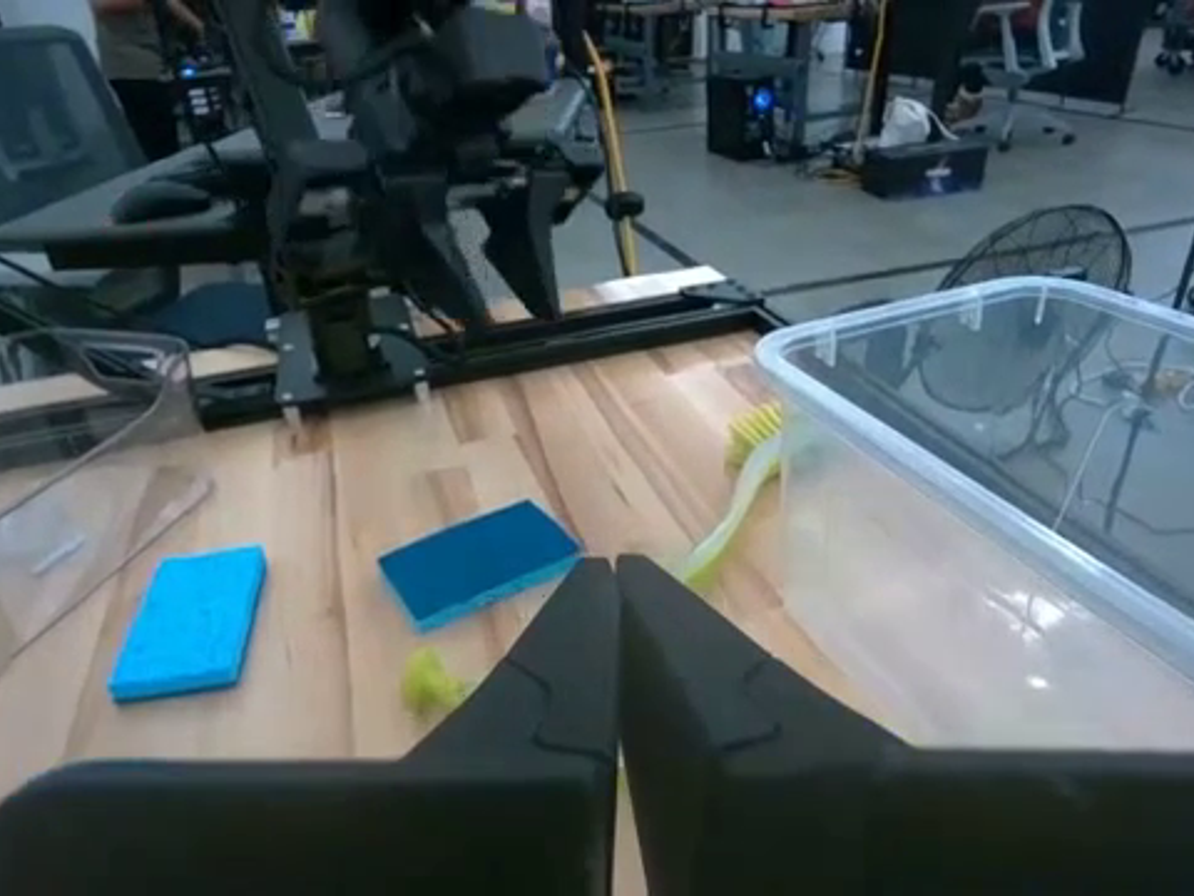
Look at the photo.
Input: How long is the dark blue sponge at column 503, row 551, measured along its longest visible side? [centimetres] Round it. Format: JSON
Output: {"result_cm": 10}
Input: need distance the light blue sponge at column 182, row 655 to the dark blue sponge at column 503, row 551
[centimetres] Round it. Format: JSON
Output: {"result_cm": 18}
